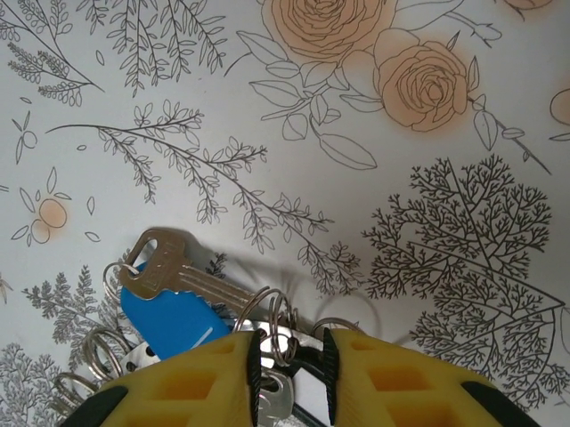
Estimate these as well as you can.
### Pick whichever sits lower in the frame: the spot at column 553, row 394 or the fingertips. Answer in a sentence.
In the frame, the spot at column 553, row 394 appears lower than the fingertips.

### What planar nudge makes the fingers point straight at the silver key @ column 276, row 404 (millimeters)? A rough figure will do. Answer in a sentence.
5 millimetres to the left and 45 millimetres down should do it.

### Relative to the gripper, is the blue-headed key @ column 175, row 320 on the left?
Yep

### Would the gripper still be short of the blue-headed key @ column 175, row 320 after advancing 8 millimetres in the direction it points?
Yep

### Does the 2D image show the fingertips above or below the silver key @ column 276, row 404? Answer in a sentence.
The fingertips appear above the silver key @ column 276, row 404 in the 2D image.

